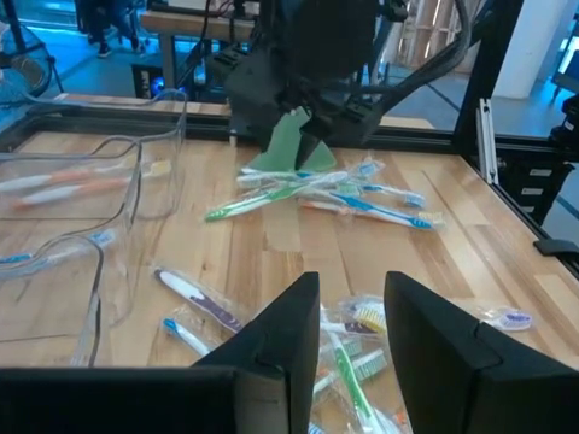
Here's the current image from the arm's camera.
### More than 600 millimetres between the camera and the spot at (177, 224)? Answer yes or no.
No

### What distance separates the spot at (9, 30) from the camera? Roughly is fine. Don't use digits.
Three thousand one hundred twenty-one millimetres

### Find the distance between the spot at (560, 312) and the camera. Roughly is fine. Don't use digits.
Three hundred seventy-seven millimetres

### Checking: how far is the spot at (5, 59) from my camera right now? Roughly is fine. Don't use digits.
Two thousand nine hundred millimetres

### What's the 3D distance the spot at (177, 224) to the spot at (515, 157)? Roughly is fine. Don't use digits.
Six hundred nineteen millimetres

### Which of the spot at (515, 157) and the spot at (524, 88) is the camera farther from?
The spot at (524, 88)

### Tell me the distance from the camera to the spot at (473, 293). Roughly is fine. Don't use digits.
Three hundred ninety-four millimetres

